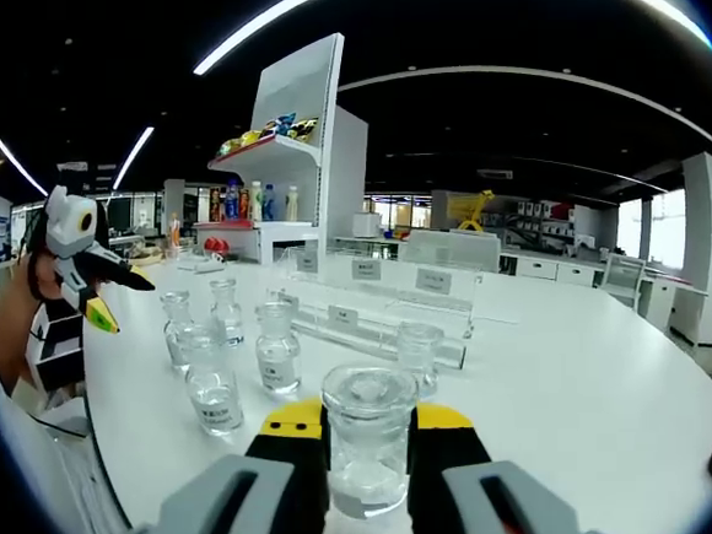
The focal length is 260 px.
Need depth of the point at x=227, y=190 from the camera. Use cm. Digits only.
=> 112.4
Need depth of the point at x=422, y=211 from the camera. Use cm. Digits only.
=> 529.4
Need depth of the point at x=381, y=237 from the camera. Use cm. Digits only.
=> 297.1
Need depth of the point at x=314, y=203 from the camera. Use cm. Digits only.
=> 122.8
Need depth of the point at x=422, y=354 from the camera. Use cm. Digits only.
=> 18.3
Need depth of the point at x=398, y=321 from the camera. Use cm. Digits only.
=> 34.0
